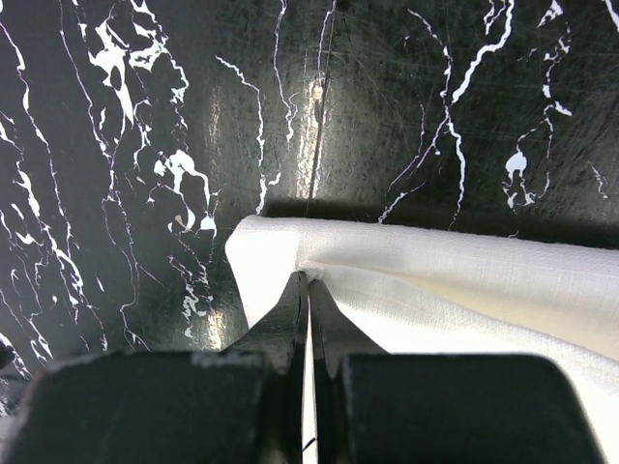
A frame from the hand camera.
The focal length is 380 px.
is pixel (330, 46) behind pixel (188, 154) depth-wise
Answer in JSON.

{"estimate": false}

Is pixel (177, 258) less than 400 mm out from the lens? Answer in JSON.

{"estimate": true}

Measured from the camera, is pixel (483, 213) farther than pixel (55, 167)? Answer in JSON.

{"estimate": false}

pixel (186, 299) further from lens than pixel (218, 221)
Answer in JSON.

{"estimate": true}

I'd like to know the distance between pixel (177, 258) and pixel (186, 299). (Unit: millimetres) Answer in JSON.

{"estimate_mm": 27}

